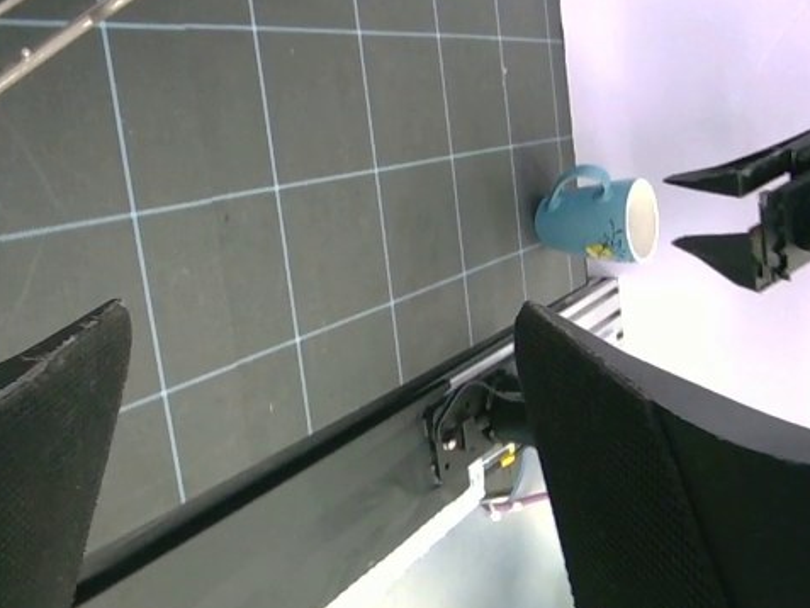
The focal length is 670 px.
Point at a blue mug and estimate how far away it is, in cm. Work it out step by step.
Location: (603, 221)
Opposite edges: (544, 200), (658, 228)
Apparent size = sqrt((658 - 544)**2 + (228 - 200)**2) = 117 px
Actual size ~ 11.6 cm
Distance = focal length * actual size / apparent size = 670 * 11.6 / 117 = 66.4 cm
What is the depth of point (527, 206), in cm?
70.3
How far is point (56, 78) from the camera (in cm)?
35.5
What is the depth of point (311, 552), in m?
0.48
